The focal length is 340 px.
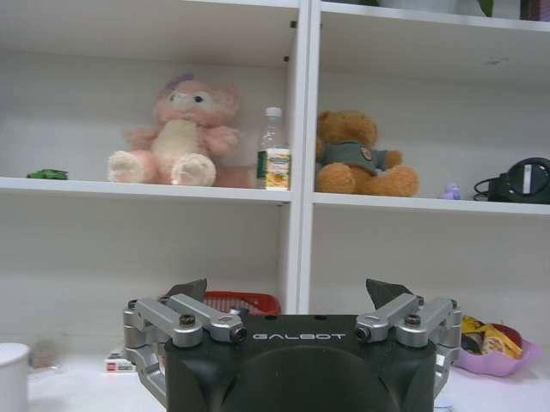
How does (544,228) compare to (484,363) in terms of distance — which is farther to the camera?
(544,228)

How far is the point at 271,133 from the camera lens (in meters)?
0.685

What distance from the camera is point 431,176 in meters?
0.843

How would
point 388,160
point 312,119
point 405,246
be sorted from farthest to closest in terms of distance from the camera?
point 405,246 → point 388,160 → point 312,119

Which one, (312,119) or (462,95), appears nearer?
(312,119)

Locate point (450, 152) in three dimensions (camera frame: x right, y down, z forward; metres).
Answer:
(0.458, -0.144, 0.847)

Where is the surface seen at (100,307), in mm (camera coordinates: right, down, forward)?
(-399, 234, 789)

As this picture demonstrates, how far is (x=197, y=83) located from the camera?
28.47 inches

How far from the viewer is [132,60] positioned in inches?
31.85

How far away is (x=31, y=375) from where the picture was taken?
1.895ft

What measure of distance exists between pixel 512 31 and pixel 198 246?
782 millimetres

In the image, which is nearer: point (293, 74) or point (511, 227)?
point (293, 74)

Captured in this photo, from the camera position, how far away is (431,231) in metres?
0.843

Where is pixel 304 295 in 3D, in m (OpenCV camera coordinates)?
(0.059, 0.150, 0.580)

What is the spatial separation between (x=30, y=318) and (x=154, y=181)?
18.52 inches

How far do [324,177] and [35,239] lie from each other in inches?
27.04

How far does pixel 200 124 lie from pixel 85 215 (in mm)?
359

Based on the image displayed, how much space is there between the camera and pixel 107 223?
0.797 metres

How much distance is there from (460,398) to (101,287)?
77.1 cm

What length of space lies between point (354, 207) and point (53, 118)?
0.726 metres

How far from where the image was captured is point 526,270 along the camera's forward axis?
857 mm

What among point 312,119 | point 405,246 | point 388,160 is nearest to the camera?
point 312,119

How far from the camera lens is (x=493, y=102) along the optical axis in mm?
856
